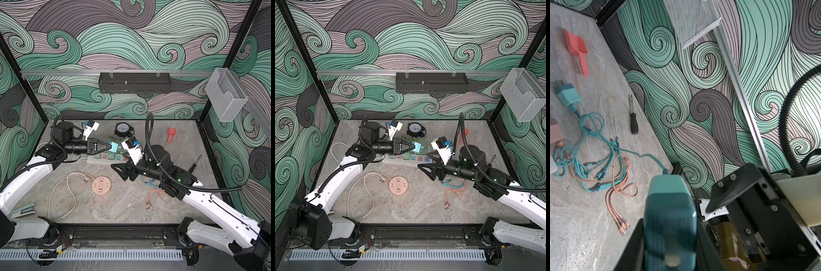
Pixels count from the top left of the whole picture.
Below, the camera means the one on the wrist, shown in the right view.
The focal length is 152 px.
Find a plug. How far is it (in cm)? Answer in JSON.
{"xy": [670, 211], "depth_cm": 7.5}
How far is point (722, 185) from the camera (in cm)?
19.9
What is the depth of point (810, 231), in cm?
16.2
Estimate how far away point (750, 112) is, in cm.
62.7
